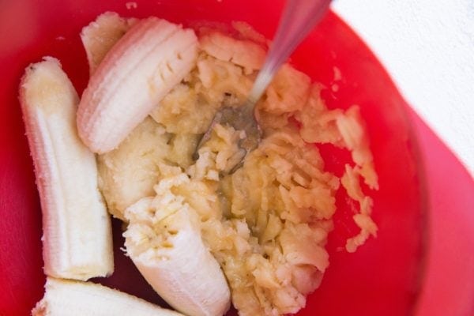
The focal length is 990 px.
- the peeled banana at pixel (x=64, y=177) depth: 45.0cm
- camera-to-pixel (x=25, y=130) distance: 45.9cm
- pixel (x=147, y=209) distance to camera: 45.5cm
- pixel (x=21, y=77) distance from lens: 45.1cm
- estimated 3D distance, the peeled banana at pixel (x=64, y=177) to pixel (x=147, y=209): 4.0cm
